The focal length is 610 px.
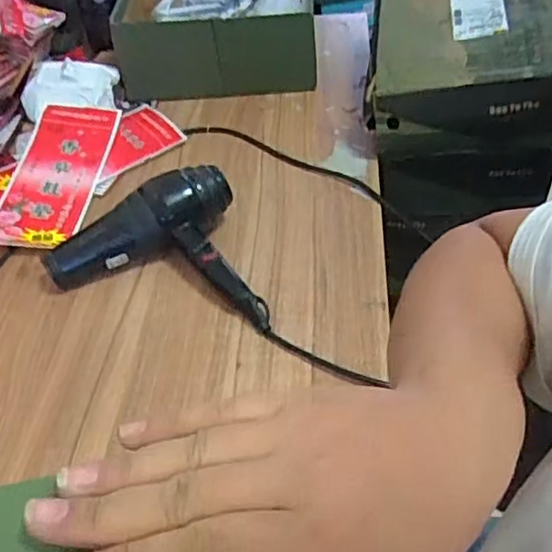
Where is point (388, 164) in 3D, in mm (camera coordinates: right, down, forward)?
(170, -166, 928)

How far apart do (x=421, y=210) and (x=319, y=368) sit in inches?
17.80

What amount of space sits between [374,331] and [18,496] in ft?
1.675

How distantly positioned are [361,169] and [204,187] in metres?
0.240

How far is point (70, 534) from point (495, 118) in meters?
0.807

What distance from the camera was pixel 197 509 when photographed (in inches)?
7.40

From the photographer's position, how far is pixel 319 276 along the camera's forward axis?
0.756 meters

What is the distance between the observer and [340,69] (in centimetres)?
116.9

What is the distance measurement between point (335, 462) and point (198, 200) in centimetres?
62.4

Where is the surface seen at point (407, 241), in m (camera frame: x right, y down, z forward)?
(0.225, -0.058, 1.040)

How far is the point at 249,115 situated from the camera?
104.3 centimetres

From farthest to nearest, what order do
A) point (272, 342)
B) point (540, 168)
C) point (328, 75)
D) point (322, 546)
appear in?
point (328, 75), point (540, 168), point (272, 342), point (322, 546)

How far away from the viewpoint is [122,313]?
0.737m

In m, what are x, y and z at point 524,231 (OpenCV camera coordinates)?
(0.141, -0.025, 0.343)

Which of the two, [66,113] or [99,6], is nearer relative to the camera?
[66,113]

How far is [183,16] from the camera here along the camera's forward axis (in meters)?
0.997

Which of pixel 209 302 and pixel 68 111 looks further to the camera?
pixel 68 111

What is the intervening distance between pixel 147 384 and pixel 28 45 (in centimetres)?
72.9

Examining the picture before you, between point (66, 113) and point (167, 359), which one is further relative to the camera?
point (66, 113)

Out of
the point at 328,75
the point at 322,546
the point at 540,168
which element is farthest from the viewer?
the point at 328,75

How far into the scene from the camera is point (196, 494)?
0.191 metres

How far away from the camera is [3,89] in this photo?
1.029 m

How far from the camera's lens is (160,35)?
1004 millimetres
